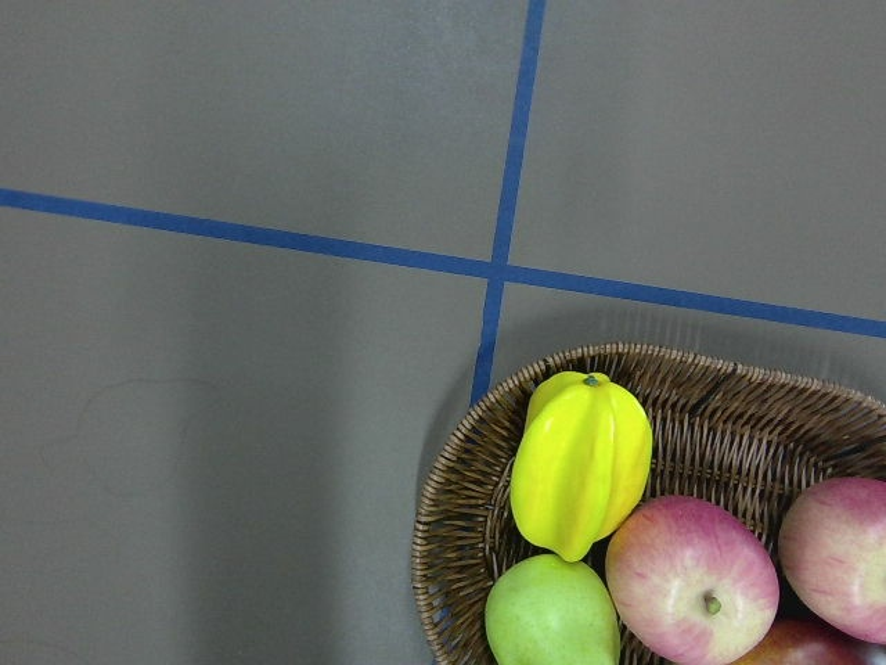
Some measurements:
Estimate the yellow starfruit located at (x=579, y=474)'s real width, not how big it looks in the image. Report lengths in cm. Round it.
7 cm.
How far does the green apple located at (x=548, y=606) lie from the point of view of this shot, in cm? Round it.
33 cm.
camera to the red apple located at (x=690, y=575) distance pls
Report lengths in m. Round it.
0.31 m.
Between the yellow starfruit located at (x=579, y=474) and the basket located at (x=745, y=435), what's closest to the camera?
The yellow starfruit.
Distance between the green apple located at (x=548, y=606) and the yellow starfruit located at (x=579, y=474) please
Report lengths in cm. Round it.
8 cm.
